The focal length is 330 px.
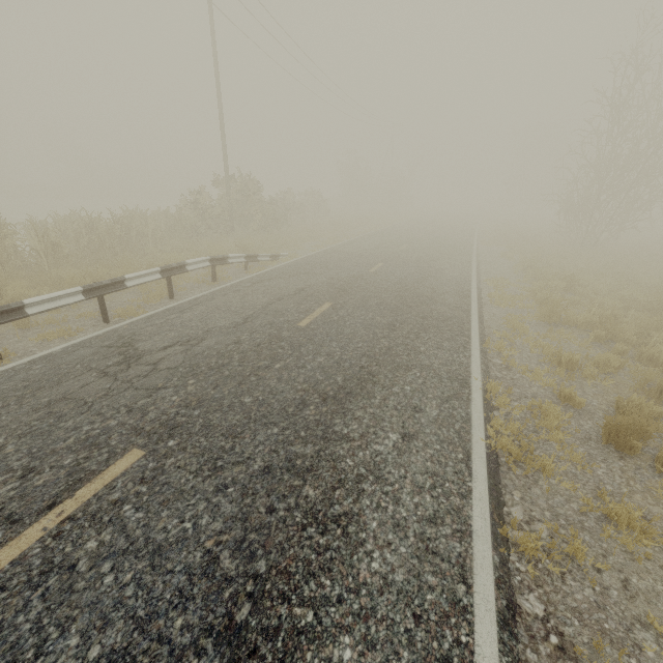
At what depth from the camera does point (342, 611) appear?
2.47 metres

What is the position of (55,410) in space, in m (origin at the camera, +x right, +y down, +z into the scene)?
(-3.61, 1.04, 4.33)

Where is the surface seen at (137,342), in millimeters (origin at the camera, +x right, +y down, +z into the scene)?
(-3699, 207, 6312)

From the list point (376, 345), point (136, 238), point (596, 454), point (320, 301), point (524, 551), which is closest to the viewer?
point (524, 551)

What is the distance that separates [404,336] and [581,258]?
16215 millimetres

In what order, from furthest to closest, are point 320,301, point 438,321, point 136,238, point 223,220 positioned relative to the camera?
point 223,220
point 136,238
point 320,301
point 438,321

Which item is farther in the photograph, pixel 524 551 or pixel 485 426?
pixel 485 426

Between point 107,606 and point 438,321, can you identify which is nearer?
point 107,606

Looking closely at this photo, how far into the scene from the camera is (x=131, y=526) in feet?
9.60

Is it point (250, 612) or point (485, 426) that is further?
point (485, 426)

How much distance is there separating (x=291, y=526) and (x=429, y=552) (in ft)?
4.09

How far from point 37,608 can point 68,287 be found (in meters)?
8.04

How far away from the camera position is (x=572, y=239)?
77.1ft

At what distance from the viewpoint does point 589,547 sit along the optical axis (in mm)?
3242

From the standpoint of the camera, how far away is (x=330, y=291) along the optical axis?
32.0 ft

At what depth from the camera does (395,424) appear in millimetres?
4465

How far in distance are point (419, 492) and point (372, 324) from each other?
4.46m

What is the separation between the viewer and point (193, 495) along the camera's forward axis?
128 inches

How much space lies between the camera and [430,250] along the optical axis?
17.6m

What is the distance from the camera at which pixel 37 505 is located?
10.1 feet

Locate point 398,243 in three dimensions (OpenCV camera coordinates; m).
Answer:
(3.82, -5.01, 18.97)
